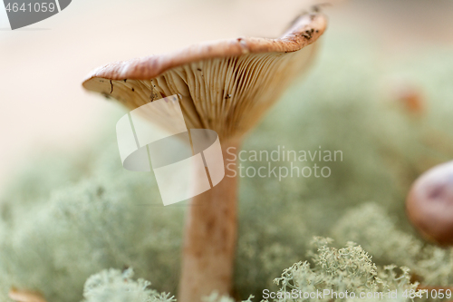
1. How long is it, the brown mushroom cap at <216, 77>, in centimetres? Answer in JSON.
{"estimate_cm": 5.5}
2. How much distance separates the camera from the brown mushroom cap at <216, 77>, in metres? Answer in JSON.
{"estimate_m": 0.090}
